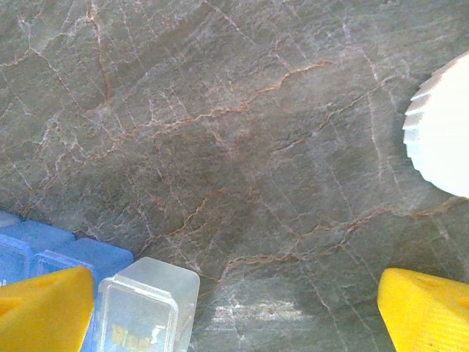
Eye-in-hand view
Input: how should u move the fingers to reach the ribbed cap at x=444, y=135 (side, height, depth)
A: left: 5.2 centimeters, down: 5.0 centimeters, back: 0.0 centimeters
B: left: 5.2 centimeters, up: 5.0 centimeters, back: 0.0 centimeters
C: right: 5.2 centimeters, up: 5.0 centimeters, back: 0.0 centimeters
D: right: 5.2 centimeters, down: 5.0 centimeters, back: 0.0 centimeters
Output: C
